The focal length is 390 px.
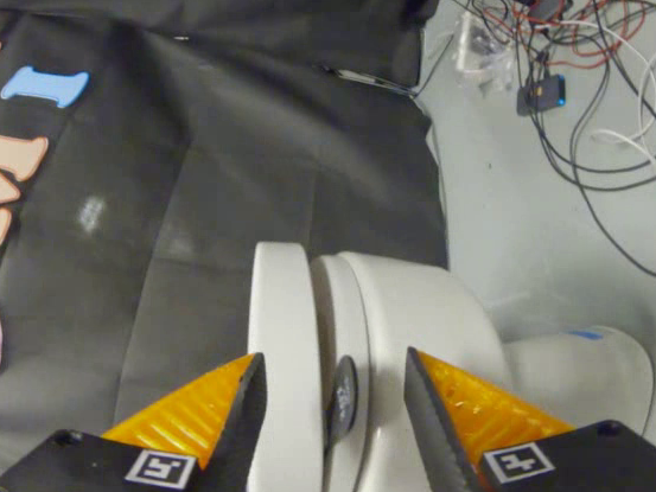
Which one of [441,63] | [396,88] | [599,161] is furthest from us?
[396,88]

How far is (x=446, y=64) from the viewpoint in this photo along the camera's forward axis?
97.4 centimetres

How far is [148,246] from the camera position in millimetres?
788

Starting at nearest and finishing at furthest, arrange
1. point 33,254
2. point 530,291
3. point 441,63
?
point 530,291, point 33,254, point 441,63

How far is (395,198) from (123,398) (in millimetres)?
826

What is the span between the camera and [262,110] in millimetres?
996

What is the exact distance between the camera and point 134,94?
3.049 feet

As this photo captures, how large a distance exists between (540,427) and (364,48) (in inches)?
50.60

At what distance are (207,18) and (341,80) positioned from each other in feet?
1.646

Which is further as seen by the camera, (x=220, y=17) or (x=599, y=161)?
(x=220, y=17)

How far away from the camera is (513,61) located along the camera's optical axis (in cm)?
63.7

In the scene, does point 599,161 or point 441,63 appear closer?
point 599,161

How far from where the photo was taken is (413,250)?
3.056ft

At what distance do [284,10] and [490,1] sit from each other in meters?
0.640

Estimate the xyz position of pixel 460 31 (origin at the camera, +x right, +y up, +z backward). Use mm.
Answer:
(317, 578, -749)

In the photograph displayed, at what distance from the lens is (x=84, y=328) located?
0.668m

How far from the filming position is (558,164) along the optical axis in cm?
51.7

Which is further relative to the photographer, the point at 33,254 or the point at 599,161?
the point at 33,254

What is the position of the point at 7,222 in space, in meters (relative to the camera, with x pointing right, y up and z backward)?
(-0.743, 0.036, -0.671)

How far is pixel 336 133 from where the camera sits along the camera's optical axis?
3.297 ft

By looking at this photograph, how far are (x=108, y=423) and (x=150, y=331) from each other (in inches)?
9.82

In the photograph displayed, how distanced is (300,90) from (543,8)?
0.747 m

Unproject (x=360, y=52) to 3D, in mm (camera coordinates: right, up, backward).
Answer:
(101, 709, -1101)
